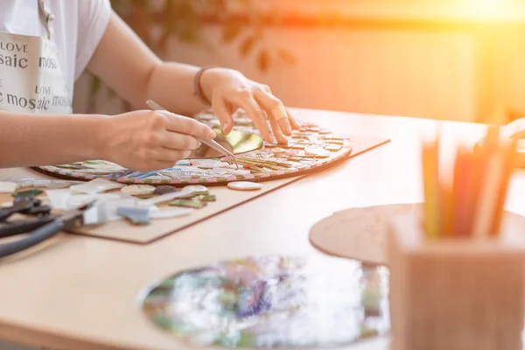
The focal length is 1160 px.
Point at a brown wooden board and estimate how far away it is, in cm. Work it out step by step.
Location: (209, 210)
Endpoints: (78, 234), (388, 139)
Size in the image = sqrt((388 - 78)^2 + (234 - 139)^2) = 324 px
Physical size: about 36.2 cm
Distance = focal length * physical size / size in the image = 1160 * 36.2 / 324 = 129.6 cm
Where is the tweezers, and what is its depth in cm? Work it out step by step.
Location: (206, 143)
Endpoints: (146, 101), (238, 164)
Size in the image = sqrt((238 - 146)^2 + (164 - 101)^2) = 112 px
Physical size: about 14.5 cm
Distance = focal length * physical size / size in the image = 1160 * 14.5 / 112 = 150.2 cm
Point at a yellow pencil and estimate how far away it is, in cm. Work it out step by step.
Location: (431, 187)
Endpoints: (430, 143), (432, 237)
Size in the image = sqrt((432 - 430)^2 + (237 - 143)^2) = 94 px
Physical size: about 8.0 cm
Distance = focal length * physical size / size in the image = 1160 * 8.0 / 94 = 98.7 cm
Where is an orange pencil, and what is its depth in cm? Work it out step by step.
Location: (490, 192)
Endpoints: (479, 237), (504, 142)
Size in the image = sqrt((504 - 479)^2 + (237 - 142)^2) = 98 px
Physical size: about 8.3 cm
Distance = focal length * physical size / size in the image = 1160 * 8.3 / 98 = 98.2 cm
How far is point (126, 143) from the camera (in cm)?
145.1
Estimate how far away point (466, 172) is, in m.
0.978
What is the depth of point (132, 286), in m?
1.129
